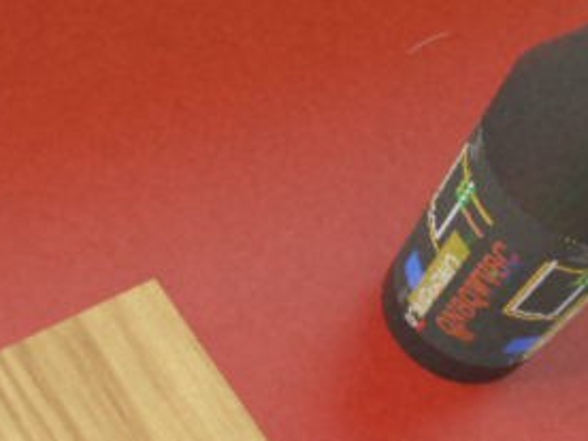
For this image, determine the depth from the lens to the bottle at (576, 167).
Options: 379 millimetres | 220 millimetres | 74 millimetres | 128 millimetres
220 millimetres
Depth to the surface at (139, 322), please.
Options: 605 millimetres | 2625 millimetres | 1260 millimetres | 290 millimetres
290 millimetres
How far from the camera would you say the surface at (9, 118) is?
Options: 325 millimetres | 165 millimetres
325 millimetres
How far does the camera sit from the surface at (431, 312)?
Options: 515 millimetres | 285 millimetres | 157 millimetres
285 millimetres
